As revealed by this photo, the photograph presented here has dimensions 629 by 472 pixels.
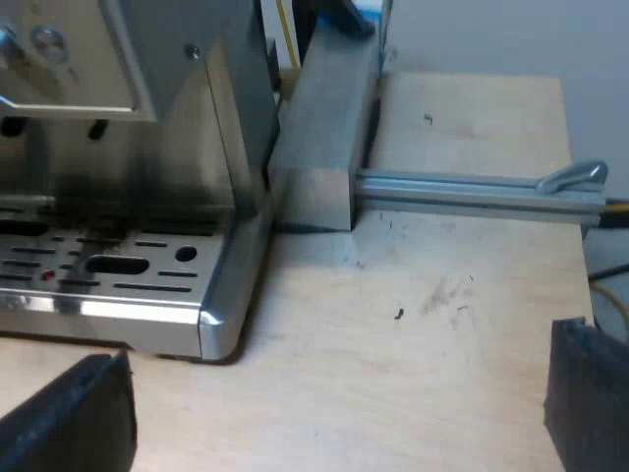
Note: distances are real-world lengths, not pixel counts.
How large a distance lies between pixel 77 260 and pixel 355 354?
25.3cm

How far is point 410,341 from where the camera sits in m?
0.51

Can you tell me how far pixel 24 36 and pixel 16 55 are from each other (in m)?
0.01

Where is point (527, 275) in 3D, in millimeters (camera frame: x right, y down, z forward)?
(185, 26, 549)

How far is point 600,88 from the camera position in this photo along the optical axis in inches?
39.63

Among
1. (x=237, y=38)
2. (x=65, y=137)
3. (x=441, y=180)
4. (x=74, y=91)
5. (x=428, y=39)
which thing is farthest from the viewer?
(x=428, y=39)

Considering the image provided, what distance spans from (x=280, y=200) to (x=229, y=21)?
185mm

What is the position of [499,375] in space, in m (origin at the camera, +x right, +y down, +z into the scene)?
(0.140, 0.102, 0.481)

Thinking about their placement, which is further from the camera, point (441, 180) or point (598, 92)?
point (598, 92)

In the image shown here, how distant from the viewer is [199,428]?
0.47 metres

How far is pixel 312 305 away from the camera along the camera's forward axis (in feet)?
1.77

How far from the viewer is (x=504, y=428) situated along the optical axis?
1.476 feet

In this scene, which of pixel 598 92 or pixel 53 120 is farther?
pixel 598 92

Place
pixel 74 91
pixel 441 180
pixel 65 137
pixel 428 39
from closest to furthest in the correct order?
pixel 74 91, pixel 65 137, pixel 441 180, pixel 428 39

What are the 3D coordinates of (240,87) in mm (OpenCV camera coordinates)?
(-66, -128, 482)

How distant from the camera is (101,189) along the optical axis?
1.862ft

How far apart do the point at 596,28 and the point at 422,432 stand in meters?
0.77

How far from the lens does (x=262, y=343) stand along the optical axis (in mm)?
516

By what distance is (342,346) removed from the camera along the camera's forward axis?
20.01 inches

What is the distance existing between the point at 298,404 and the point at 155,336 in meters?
0.13

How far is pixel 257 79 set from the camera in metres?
0.53

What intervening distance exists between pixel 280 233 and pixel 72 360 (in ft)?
0.73

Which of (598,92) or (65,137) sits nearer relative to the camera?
(65,137)
